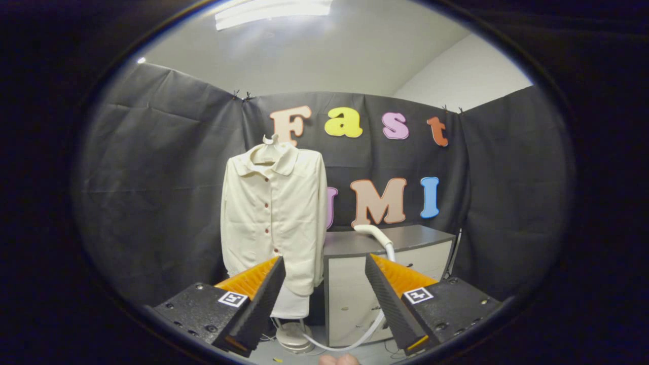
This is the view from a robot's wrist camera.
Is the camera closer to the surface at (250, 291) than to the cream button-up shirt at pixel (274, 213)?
yes
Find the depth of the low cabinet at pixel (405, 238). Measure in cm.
Somewhere near 57.5 centimeters.
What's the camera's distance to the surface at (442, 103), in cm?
I'd estimate 113.4 centimeters.
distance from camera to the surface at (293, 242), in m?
It's 0.521 meters away.
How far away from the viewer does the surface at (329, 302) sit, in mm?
About 482 millimeters from the camera.
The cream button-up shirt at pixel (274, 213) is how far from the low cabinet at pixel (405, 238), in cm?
Looks like 50.2 centimeters.
